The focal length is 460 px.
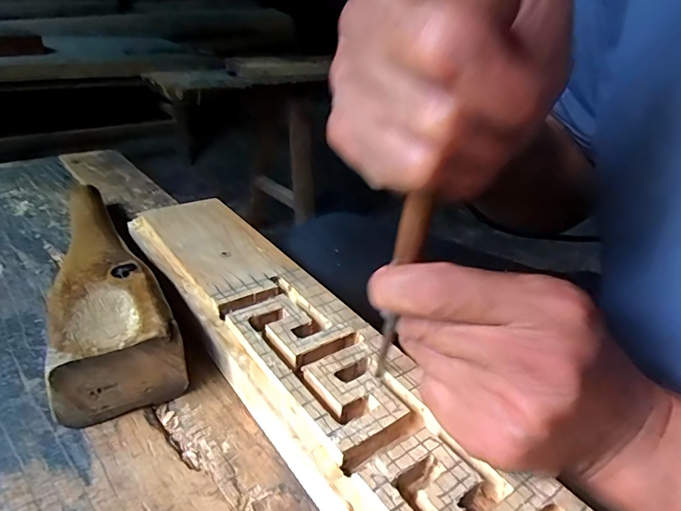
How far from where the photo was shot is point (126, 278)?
28.2 centimetres

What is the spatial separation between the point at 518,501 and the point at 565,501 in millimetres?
21

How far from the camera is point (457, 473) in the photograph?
201 mm

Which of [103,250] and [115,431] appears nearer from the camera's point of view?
[115,431]

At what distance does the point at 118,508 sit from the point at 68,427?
5.6cm

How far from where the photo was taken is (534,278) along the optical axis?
0.188 meters

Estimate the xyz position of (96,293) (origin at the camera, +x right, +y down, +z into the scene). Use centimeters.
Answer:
(-14.3, 2.2, 26.7)

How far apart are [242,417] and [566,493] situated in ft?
0.518

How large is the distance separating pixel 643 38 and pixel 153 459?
32.2 cm

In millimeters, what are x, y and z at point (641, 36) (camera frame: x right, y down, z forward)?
(152, -111, 241)

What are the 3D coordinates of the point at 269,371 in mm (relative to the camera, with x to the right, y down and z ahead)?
(-37, 61, 243)

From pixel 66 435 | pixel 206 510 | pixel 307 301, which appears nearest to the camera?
pixel 206 510

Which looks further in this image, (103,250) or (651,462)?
(103,250)

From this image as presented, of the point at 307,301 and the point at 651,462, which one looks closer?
the point at 651,462

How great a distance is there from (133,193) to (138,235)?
0.150 m

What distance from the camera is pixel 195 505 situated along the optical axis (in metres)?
0.207

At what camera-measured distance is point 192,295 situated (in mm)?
301

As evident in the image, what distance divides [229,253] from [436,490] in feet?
0.712

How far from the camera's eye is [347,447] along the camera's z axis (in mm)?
206

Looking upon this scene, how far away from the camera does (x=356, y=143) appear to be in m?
0.177

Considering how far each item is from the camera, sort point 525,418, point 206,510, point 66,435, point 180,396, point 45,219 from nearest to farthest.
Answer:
point 525,418
point 206,510
point 66,435
point 180,396
point 45,219

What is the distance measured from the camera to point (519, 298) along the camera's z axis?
7.23 inches

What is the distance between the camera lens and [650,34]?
0.775 ft
